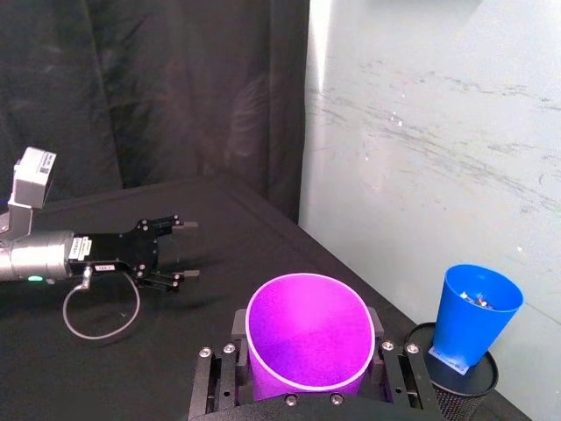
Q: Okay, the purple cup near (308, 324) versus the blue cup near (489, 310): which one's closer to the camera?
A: The purple cup.
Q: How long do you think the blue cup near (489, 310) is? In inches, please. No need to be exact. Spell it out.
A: Four inches.
